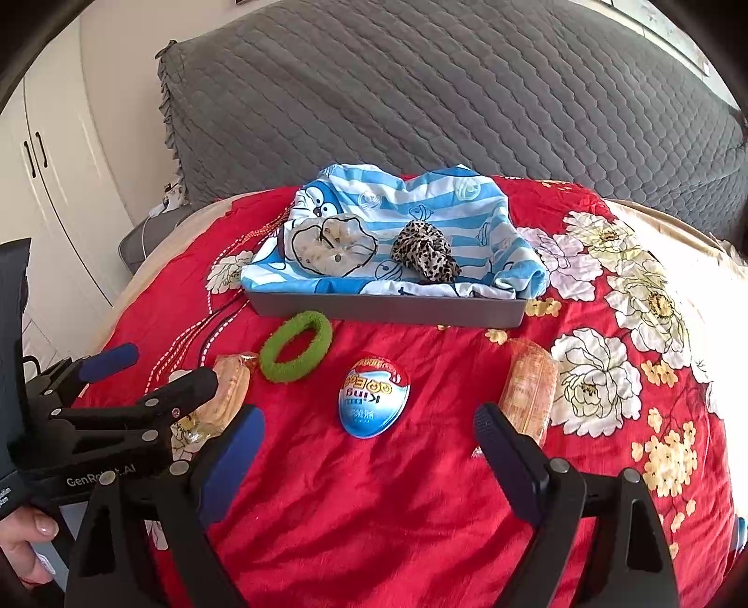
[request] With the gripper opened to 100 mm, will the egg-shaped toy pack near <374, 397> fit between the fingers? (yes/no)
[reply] yes
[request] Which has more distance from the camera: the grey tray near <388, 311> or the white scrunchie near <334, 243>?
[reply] white scrunchie
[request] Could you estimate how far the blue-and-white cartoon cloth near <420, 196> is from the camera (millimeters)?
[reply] 374
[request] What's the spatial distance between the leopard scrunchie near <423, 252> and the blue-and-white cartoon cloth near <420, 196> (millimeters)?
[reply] 140
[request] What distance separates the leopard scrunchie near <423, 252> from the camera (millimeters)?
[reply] 287
